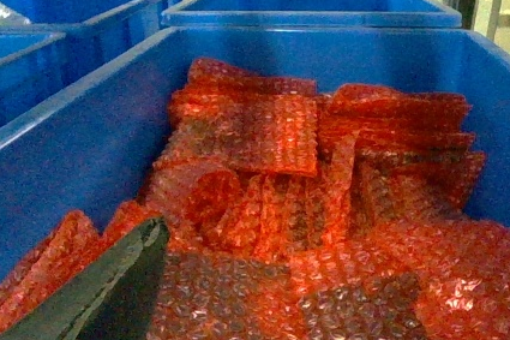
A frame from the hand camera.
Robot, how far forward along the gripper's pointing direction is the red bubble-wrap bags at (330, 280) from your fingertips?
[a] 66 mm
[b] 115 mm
[b]
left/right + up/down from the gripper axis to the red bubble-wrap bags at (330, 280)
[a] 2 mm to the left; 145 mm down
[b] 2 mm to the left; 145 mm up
[a]
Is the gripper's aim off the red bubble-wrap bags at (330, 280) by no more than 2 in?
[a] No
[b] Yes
[a]
